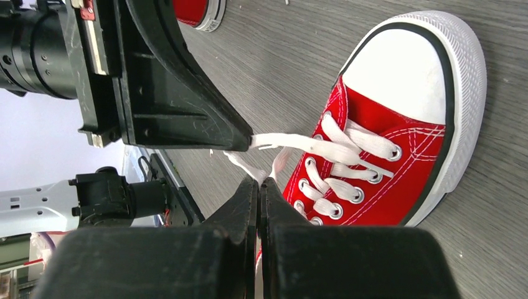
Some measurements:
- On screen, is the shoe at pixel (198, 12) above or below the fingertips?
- Above.
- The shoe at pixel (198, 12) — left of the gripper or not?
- Yes.
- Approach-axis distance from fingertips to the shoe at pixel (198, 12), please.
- About 10.0 in.
